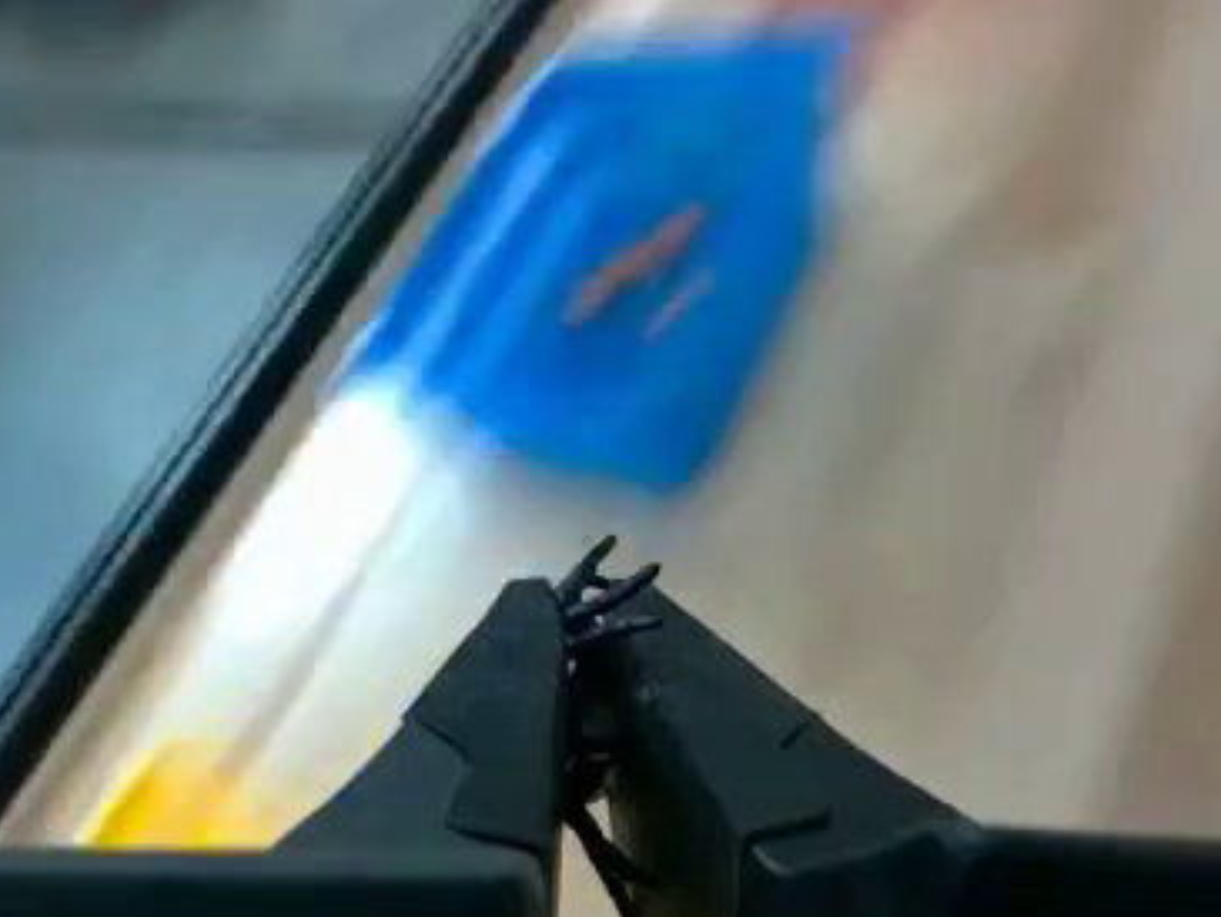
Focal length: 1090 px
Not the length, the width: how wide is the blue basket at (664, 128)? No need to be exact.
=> The breadth of the blue basket at (664, 128) is about 0.12m.
